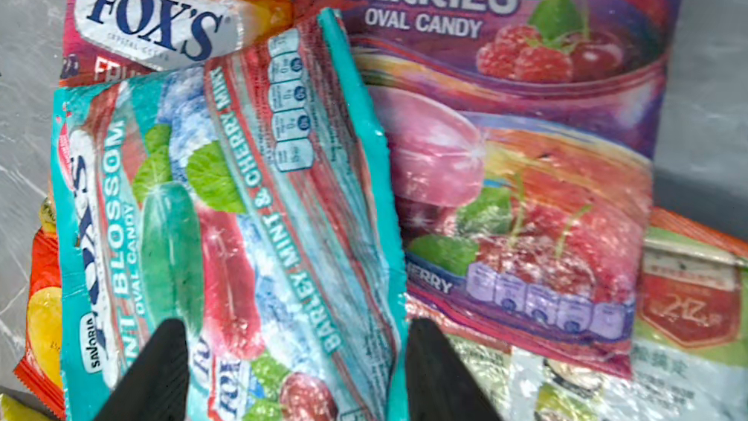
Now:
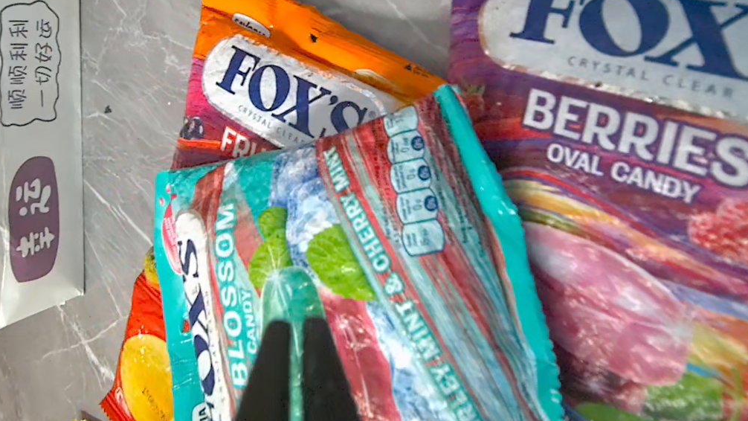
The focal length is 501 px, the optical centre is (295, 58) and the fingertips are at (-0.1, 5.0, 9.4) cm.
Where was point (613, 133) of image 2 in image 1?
out of view
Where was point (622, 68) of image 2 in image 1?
out of view
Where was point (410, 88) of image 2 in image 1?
out of view
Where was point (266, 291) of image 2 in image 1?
[147, 205]
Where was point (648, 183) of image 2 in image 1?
[444, 28]
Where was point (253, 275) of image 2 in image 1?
[137, 190]
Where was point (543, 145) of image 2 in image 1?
[361, 12]
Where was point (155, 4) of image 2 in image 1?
out of view
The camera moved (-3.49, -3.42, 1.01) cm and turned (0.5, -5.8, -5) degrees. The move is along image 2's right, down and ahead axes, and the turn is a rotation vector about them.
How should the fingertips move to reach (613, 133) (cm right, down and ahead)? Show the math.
In image 1: out of view, so can't triangulate
Depth by eye ≈ 13.9 cm
Right of the camera = (x - centre x) * depth / focal length = (613 - 295) * 13.9 / 501 = 8.8 cm
Down from the camera = (y - centre y) * depth / focal length = (133 - 58) * 13.9 / 501 = 2.1 cm
From the fingertips = (right, down, depth) - fingertips = (8.8, 2.1, 13.9) - (-0.1, 5.0, 9.4) = (8.9, -2.9, 4.5) cm
Between the fingers? no
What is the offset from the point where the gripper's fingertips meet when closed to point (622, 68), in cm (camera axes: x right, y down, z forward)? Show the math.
In image 1: out of view, so can't triangulate
Depth by eye ≈ 13.9 cm
Right of the camera = (x - centre x) * depth / focal length = (622 - 295) * 13.9 / 501 = 9.1 cm
Down from the camera = (y - centre y) * depth / focal length = (68 - 58) * 13.9 / 501 = 0.3 cm
From the fingertips = (right, down, depth) - fingertips = (9.1, 0.3, 13.9) - (-0.1, 5.0, 9.4) = (9.2, -4.7, 4.5) cm
Between the fingers? no
